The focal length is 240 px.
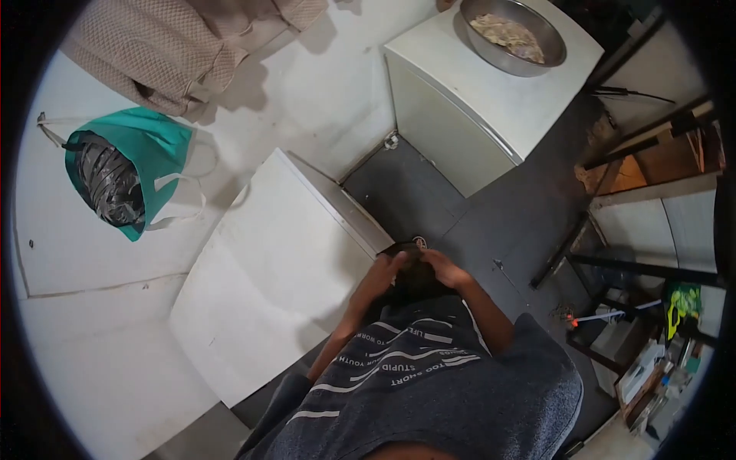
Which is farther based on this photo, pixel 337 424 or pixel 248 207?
pixel 248 207

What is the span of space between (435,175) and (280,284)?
111.5 centimetres

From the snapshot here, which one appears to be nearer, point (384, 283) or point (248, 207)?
point (384, 283)

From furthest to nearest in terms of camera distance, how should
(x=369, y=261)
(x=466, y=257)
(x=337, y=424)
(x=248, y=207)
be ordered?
(x=466, y=257), (x=248, y=207), (x=369, y=261), (x=337, y=424)

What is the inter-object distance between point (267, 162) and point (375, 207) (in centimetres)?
87.9

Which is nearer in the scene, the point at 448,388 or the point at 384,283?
the point at 448,388

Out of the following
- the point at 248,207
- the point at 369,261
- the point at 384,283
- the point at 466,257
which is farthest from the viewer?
the point at 466,257

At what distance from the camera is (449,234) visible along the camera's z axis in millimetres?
1416

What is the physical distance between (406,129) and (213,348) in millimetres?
1551

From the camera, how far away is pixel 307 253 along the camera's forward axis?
0.679 m

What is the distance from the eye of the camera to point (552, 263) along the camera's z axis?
1.236m

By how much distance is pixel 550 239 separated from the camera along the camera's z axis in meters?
1.256

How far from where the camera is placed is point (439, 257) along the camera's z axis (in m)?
0.554

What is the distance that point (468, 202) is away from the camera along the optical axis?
1.380 m

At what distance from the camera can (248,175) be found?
2.504ft

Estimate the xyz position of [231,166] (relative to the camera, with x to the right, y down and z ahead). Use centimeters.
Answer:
(-48.1, -21.1, 67.8)

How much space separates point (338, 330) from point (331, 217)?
1.075 ft

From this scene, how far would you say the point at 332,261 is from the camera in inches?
26.16

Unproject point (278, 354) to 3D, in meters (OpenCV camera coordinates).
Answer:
(-0.333, 0.444, 0.700)

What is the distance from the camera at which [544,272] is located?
4.091ft

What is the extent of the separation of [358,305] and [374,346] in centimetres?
9.1

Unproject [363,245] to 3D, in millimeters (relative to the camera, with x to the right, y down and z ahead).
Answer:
(-27, 47, 650)

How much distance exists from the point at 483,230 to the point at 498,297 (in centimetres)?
45.2
